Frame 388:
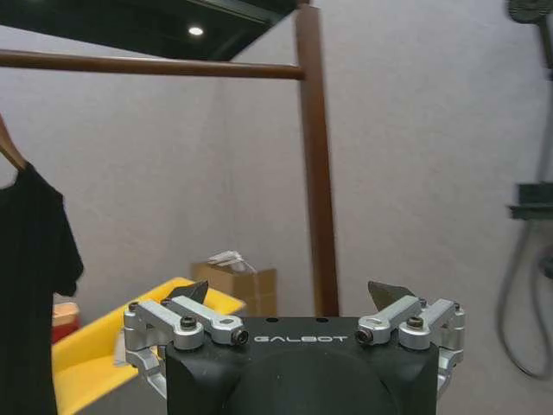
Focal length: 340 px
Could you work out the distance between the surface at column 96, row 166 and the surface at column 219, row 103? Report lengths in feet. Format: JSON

{"answer_ft": 1.9}

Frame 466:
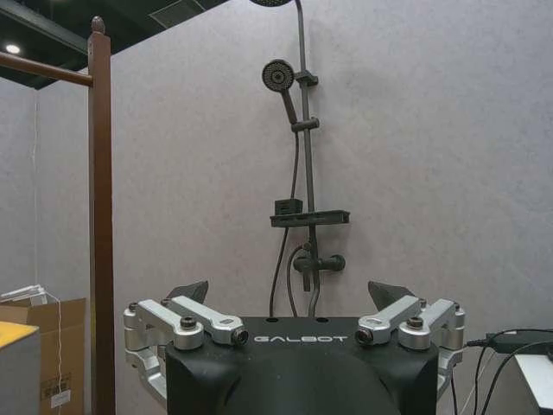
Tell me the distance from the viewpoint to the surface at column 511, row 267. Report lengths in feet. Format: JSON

{"answer_ft": 3.3}

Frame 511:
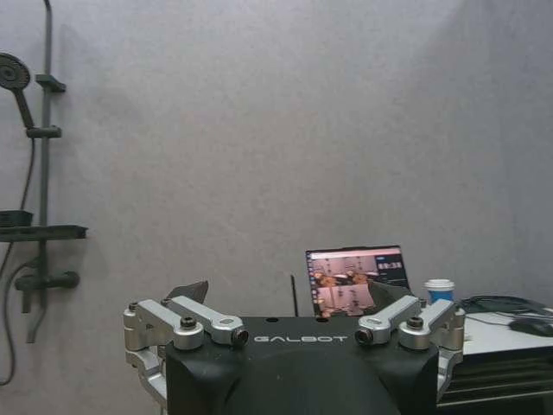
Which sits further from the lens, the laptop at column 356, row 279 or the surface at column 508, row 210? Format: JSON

{"answer": "surface at column 508, row 210"}

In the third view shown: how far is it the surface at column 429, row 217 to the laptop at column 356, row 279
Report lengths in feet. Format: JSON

{"answer_ft": 1.6}

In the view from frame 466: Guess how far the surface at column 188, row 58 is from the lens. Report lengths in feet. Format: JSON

{"answer_ft": 5.5}

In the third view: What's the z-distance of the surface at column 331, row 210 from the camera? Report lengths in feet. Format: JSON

{"answer_ft": 4.3}

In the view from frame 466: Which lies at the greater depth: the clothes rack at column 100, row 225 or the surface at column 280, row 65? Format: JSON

{"answer": "surface at column 280, row 65"}

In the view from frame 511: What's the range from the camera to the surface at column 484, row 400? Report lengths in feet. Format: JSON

{"answer_ft": 2.6}

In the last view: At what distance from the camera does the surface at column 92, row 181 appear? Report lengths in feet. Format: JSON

{"answer_ft": 4.1}

